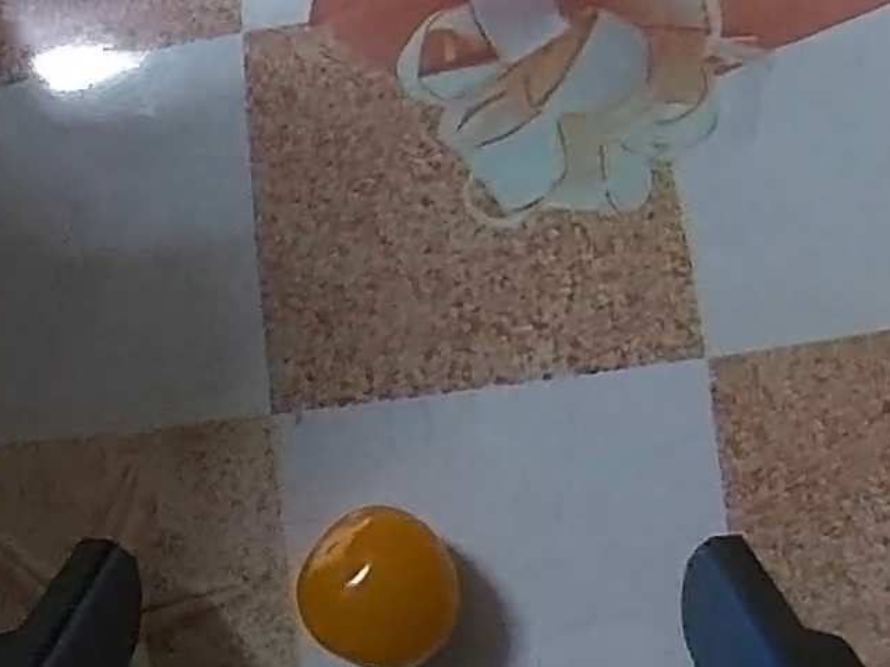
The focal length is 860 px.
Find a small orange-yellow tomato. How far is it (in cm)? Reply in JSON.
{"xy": [377, 586], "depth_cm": 10.7}
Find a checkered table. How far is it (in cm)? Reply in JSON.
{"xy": [847, 242], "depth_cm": 12.6}
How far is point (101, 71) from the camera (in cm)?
14.0
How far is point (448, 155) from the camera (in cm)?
13.3
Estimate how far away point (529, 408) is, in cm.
12.6
